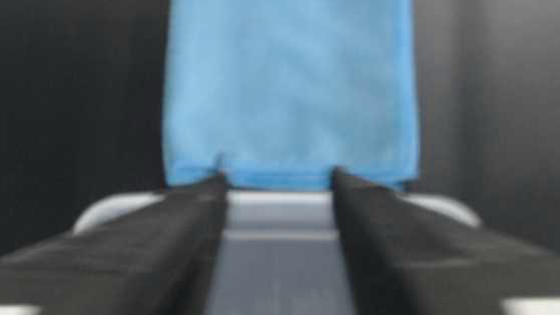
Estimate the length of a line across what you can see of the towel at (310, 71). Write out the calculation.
Physical size ≈ 15.4 cm
Edge pixels: (167, 70), (413, 72)
Size in pixels = √((413 − 167)² + (72 − 70)²) = 246 px
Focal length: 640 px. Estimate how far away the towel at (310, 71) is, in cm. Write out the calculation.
Depth = focal length × physical size ÷ size in pixels = 640 × 15.4 ÷ 246 = 40.1 cm
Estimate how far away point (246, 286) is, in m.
0.35
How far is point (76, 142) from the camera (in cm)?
40.0
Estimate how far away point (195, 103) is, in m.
0.39
